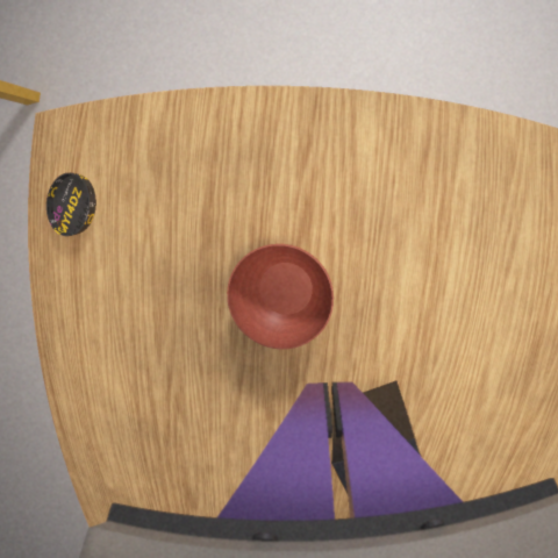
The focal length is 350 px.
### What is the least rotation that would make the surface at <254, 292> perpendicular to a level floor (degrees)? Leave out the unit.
46

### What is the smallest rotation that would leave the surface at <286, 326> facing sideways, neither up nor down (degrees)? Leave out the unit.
40

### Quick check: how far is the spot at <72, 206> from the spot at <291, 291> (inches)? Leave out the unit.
9.4

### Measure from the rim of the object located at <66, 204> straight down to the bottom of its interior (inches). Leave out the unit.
0.3

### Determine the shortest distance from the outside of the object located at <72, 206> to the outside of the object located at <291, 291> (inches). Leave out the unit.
6.5

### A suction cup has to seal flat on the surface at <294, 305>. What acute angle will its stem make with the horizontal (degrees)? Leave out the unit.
89

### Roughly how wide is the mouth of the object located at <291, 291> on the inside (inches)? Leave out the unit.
3.1

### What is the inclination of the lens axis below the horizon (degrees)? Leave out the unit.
76

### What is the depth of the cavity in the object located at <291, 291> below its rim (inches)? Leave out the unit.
1.3

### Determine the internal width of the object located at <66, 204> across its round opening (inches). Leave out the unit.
2.4

